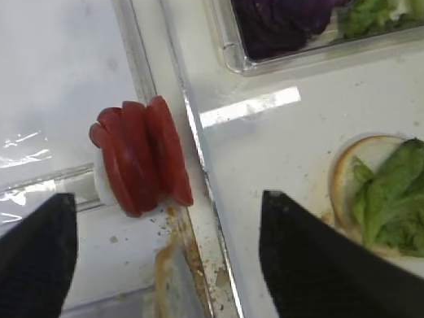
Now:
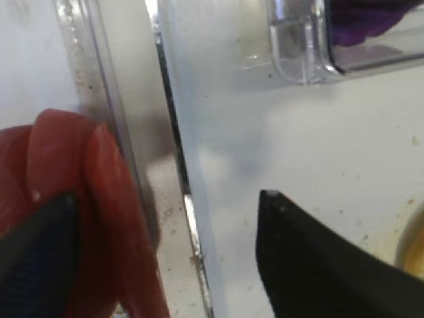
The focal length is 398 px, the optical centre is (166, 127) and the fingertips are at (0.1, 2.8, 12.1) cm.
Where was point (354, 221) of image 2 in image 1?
[296, 166]
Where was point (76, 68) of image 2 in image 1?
[138, 89]
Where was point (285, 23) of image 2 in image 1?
[228, 47]
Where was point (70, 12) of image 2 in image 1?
[135, 62]
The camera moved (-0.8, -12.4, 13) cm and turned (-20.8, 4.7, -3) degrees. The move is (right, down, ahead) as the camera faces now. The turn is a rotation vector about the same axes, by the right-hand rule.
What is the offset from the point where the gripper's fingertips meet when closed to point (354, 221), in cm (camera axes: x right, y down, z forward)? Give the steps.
In image 1: (296, 166)
Lens distortion: small
Corrected for the turn = (296, 166) rotated by (20.8, -4.7, 3) degrees = (265, 26)
Shift in y = 26 - 221 = -195 px
Pixels from centre = 26 - 127 = -101 px
Depth = (focal length × move down - pixels from centre × move ahead) / shift = (398 × (-12.4) - (-101) × 13) / (-195) = (-4935.2 - (-1313)) / (-195) = -3622.2 / (-195) = 18.6 cm
Right of the camera = (x - centre x) × depth / focal length = (354 - 166) × 18.6 / 398 = 8.8 cm
Down from the camera = (y - centre y) × depth / focal length = (221 - 127) × 18.6 / 398 = 4.4 cm
From the fingertips = (right, down, depth) - fingertips = (8.8, 4.4, 18.6) - (0.1, 2.8, 12.1) = (8.7, 1.6, 6.5) cm
Would closing now pinch that exact spot? no
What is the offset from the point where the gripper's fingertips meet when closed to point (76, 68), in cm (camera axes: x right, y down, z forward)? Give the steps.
In image 1: (138, 89)
Lens distortion: small
Corrected for the turn = (138, 89) rotated by (20.8, -4.7, 3) degrees = (106, -73)
Shift in y = -73 - 68 = -141 px
Pixels from centre = -73 - 127 = -200 px
Depth = (focal length × move down - pixels from centre × move ahead) / shift = (398 × (-12.4) - (-200) × 13) / (-141) = (-4935.2 - (-2600)) / (-141) = -2335.2 / (-141) = 16.6 cm
Right of the camera = (x - centre x) × depth / focal length = (76 - 166) × 16.6 / 398 = -3.8 cm
Down from the camera = (y - centre y) × depth / focal length = (68 - 127) × 16.6 / 398 = -2.5 cm
From the fingertips = (right, down, depth) - fingertips = (-3.8, -2.5, 16.6) - (0.1, 2.8, 12.1) = (-3.9, -5.3, 4.5) cm
Would closing now pinch that exact spot? no
